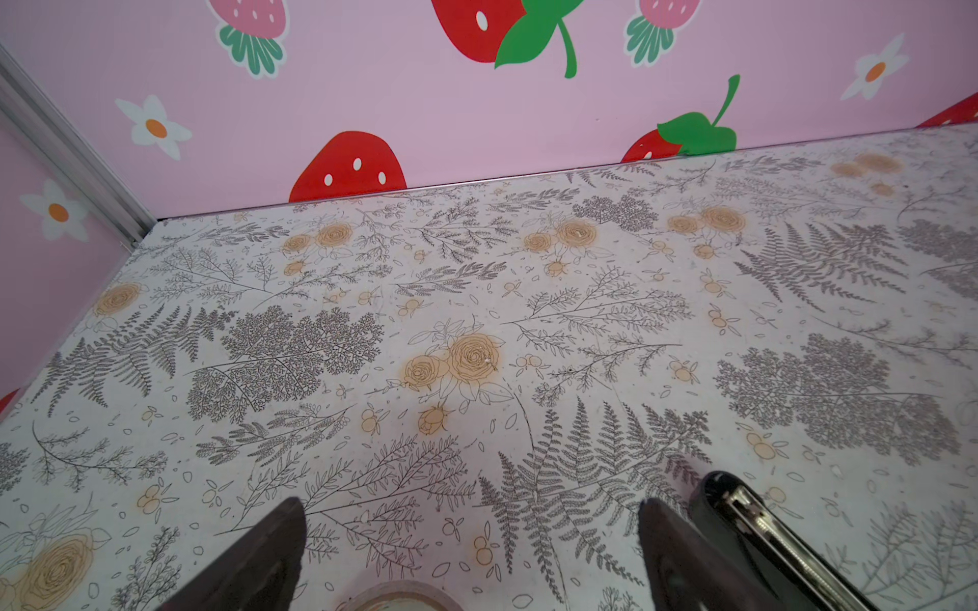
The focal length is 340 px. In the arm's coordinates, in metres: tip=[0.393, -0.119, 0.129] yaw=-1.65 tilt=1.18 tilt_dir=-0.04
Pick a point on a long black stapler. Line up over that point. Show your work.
Long black stapler: at (741, 507)
Going straight down, the gripper lands at: (491, 577)
Offset right in the picture ≈ 0.129 m
Offset up in the picture ≈ 0.021 m
Picture right, in the arm's axes = (cos(yaw), sin(yaw)) = (cos(-1.65), sin(-1.65)) = (-0.079, -0.997)
Picture up, in the arm's axes = (-sin(yaw), cos(yaw)) = (0.997, -0.079)
Move = offset right * picture right + offset up * picture up = 0.129 * (-0.079, -0.997) + 0.021 * (0.997, -0.079) = (0.011, -0.130) m
Target = tip + move = (0.393, -0.119) + (0.011, -0.130) = (0.404, -0.249) m
Distance to move = sqrt(0.011^2 + (-0.130)^2) = 0.130 m
Lined up already (within 0.02 m)? 0.130 >= 0.02, so no
